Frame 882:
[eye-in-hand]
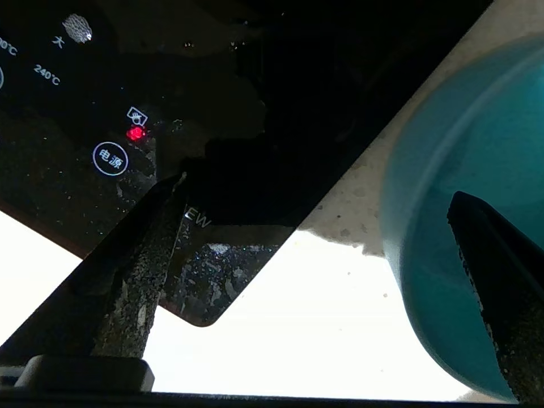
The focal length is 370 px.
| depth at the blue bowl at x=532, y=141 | 12.7 centimetres |
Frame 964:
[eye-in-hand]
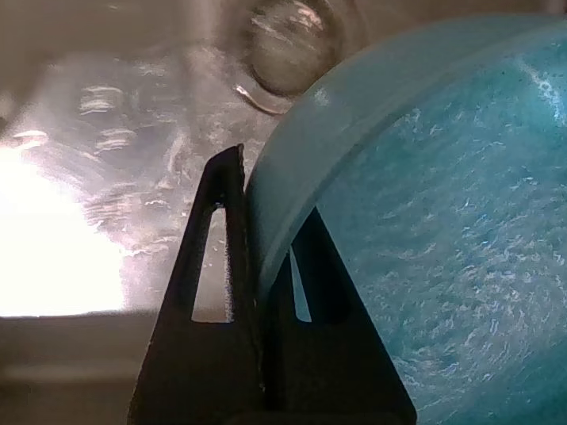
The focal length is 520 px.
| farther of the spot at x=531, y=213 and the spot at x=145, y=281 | the spot at x=145, y=281 |
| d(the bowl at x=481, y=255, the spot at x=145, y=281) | 27.5 centimetres |
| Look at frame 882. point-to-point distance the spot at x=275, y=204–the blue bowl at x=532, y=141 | 9.4 centimetres |
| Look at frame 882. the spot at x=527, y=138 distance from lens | 12.6 centimetres |
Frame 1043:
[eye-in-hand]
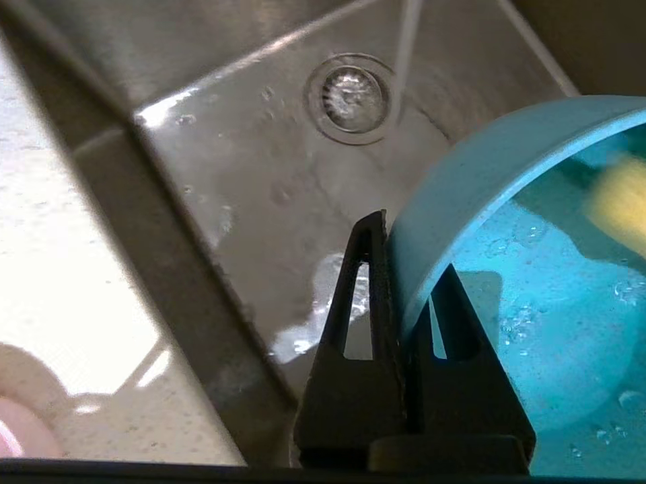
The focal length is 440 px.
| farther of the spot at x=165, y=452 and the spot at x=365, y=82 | the spot at x=365, y=82 |
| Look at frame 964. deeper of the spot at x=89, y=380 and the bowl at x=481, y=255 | the spot at x=89, y=380 |
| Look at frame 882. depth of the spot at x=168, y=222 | 10.6 centimetres |
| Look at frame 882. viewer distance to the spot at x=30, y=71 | 12.0 centimetres |
